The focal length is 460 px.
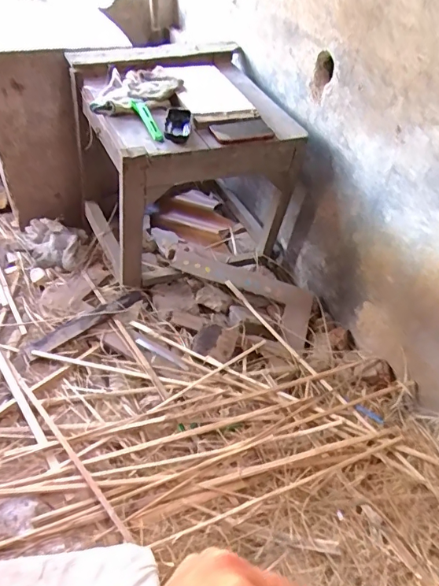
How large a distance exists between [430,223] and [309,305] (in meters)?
0.397

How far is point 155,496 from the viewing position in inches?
32.58

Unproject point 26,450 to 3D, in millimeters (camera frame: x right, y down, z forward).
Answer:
(-354, 288, 850)

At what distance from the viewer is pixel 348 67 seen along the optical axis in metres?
0.944

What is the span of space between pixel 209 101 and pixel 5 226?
705mm

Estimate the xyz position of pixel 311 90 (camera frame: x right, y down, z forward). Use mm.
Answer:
(207, -455, 1045)

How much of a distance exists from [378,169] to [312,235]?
314 millimetres

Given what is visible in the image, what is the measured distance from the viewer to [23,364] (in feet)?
3.255

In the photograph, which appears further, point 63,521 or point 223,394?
point 223,394

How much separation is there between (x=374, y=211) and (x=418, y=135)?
0.193 metres

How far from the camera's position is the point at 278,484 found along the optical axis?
87.6 cm

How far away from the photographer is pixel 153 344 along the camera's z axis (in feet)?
3.555

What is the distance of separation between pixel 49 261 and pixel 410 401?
3.051 feet

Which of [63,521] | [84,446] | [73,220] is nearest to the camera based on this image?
[63,521]

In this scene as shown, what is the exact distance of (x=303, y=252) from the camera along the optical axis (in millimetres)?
1262

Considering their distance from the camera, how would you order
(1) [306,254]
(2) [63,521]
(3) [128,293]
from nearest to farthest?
(2) [63,521]
(3) [128,293]
(1) [306,254]

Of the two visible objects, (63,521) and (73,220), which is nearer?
(63,521)

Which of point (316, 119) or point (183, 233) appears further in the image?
point (183, 233)

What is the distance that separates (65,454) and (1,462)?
111 mm

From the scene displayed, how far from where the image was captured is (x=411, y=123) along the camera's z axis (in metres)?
0.858

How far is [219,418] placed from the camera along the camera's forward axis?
3.169 feet

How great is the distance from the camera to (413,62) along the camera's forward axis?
0.837 meters

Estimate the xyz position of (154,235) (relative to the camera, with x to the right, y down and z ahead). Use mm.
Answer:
(-196, -175, 1397)
